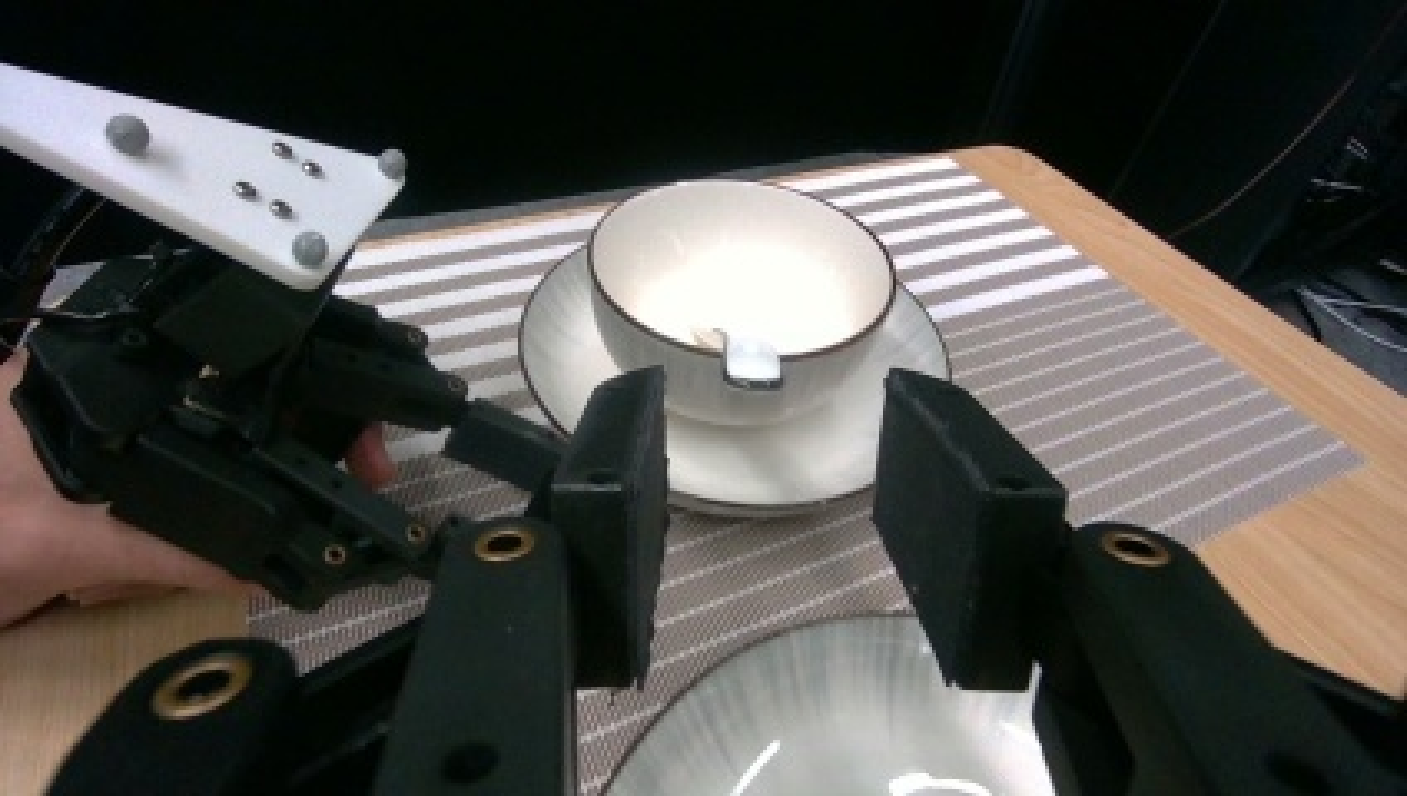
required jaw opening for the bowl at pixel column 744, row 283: 107 millimeters
